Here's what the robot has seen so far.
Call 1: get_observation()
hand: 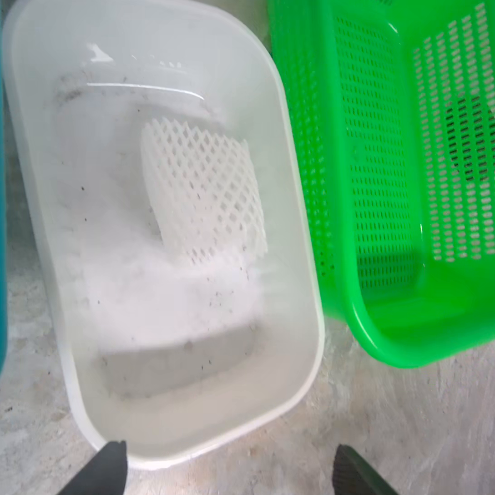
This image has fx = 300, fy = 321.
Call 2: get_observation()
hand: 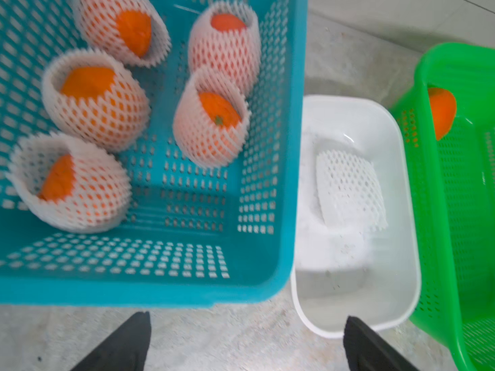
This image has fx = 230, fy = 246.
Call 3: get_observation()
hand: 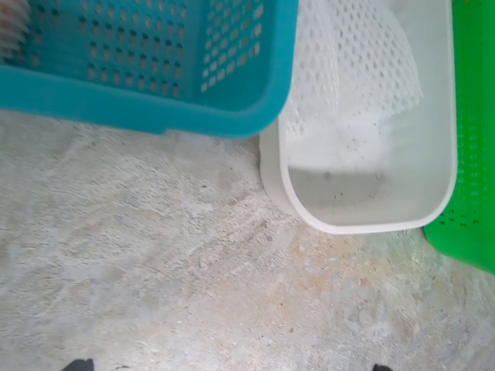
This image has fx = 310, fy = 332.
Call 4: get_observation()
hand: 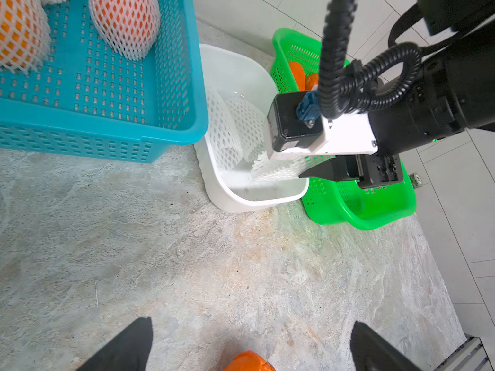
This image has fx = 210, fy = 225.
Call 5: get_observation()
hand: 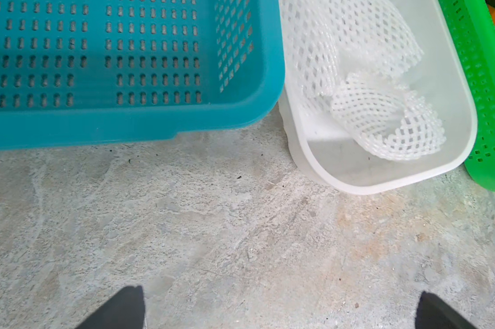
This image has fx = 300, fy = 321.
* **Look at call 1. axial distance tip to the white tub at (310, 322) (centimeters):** 11.6
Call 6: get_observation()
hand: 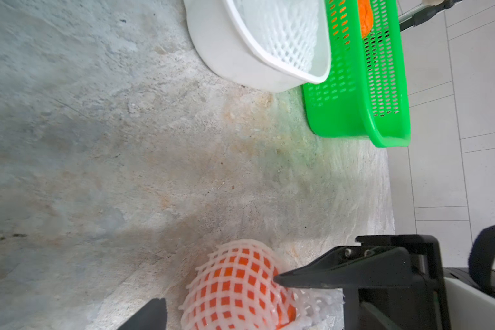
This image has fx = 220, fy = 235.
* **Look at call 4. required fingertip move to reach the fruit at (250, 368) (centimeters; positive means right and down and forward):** -0.3, +14.4, +5.7
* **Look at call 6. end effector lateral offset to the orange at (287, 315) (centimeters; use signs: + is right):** +1.5
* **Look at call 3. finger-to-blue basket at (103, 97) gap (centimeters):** 11.1
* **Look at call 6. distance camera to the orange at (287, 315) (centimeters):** 14.1
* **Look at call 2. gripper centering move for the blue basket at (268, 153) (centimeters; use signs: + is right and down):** +1.8, -1.9
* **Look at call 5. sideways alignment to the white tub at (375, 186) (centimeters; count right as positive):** +6.6
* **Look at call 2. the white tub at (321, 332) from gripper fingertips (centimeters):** 17.0
